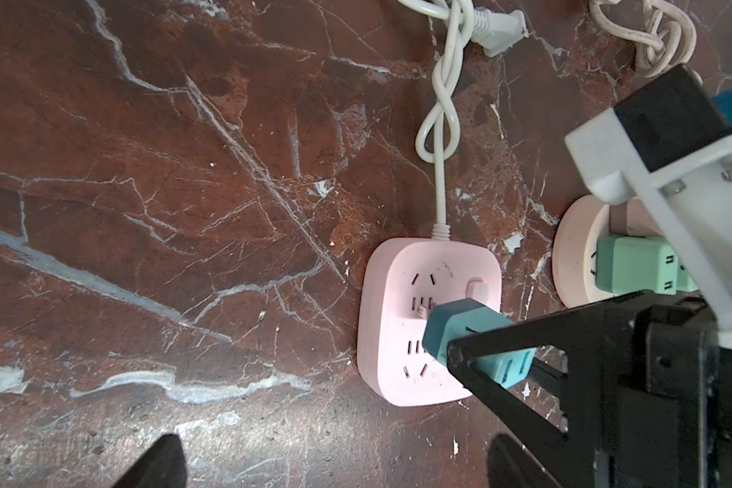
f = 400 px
1. Does a rightward nudge carry the green adapter at pixel (x=635, y=267) away from the centre or toward the centre of the image?
Away from the centre
2. If this photo were printed as a transparency, would the round pink socket at pixel (x=573, y=247) appear on the left or right when viewed face-up?
Right
